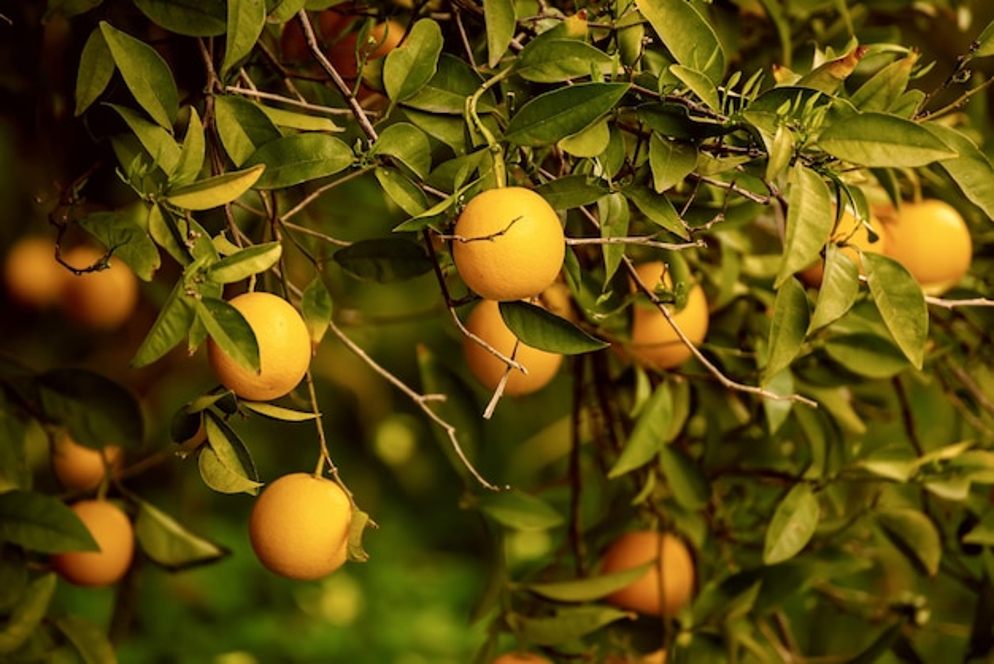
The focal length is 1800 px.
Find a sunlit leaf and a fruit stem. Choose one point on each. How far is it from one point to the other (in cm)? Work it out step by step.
Sunlit leaf: at (562, 111), depth ~ 118.6 cm
Fruit stem: at (485, 129), depth ~ 119.9 cm
Offset across the image ~ 5.2 cm
Depth offset = 119.9 - 118.6 = 1.3 cm
Total distance = sqrt(offset across the image**2 + depth offset**2) = sqrt(5.2**2 + 1.3**2) = 5.4 cm
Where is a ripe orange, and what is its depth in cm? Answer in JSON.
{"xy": [508, 243], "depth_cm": 117.0}
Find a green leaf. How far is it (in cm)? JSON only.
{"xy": [883, 142], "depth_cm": 115.8}
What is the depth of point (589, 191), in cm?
123.5
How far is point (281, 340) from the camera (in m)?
1.218
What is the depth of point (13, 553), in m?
1.538
